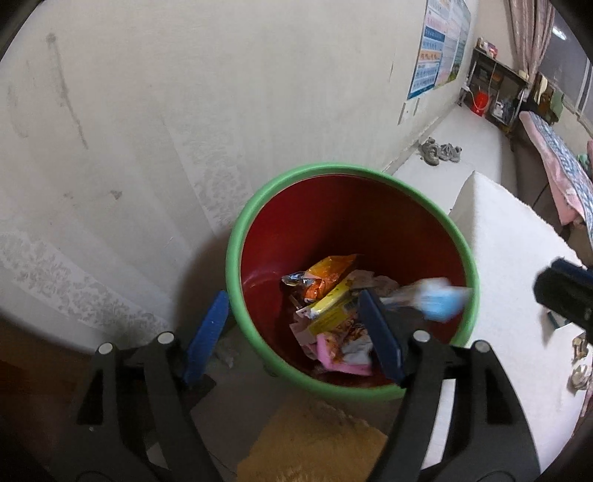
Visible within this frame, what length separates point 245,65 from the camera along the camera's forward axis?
198 millimetres

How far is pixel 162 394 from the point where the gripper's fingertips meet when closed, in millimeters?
95

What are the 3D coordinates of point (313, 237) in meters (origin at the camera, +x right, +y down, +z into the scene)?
(0.027, 0.006, 0.331)

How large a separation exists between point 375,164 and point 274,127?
0.535 m

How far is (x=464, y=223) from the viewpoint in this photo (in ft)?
0.885

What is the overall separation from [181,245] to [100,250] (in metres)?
0.124

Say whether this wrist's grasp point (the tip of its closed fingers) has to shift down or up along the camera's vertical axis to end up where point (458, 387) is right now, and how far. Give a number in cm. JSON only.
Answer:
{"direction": "down", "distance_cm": 2.5}

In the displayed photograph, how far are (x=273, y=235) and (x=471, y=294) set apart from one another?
8.78 inches

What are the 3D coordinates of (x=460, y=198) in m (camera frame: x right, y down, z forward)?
(0.300, -0.062, 0.332)

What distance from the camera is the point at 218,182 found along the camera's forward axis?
288mm

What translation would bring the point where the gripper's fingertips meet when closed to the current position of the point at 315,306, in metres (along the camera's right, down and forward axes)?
(0.030, 0.069, 0.177)

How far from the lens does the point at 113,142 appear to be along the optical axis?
0.482 feet

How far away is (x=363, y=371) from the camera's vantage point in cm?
19.4

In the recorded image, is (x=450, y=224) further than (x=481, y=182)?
No

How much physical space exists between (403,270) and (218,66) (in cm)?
34.1

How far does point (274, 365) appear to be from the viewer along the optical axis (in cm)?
14.3

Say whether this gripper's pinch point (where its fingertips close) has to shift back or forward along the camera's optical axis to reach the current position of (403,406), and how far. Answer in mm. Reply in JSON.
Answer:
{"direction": "back", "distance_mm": 86}

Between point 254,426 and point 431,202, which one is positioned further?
point 254,426

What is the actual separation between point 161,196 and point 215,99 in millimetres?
125

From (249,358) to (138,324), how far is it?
0.296 meters

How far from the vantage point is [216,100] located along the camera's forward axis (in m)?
0.206

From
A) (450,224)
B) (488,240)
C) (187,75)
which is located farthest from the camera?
(488,240)

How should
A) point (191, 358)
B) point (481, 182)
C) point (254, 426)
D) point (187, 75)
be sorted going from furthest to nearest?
point (254, 426) → point (481, 182) → point (187, 75) → point (191, 358)

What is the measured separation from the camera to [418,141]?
104.1 centimetres

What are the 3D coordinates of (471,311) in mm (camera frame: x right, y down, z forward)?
(154, 68, 146)

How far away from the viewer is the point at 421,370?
5.3 cm

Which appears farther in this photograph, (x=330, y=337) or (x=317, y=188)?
(x=317, y=188)
